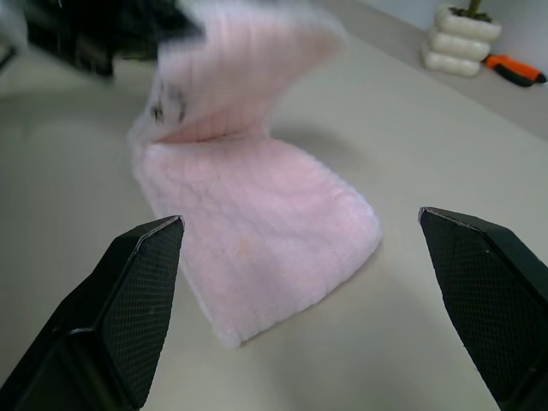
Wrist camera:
Along the camera's viewing axis, the spot at pixel (210, 204) is 0.241 meters out.
distance from the spot at pixel (242, 255) to the spot at pixel (122, 41) is roughly 0.141 meters
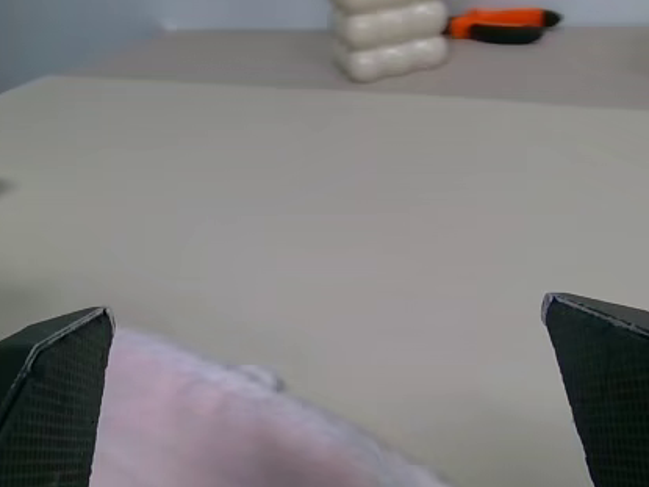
Along the camera's viewing axis, the spot at pixel (307, 411) is 0.198 meters out.
distance from the spot at pixel (158, 461) to the spot at pixel (351, 459) is roughly 0.063 meters
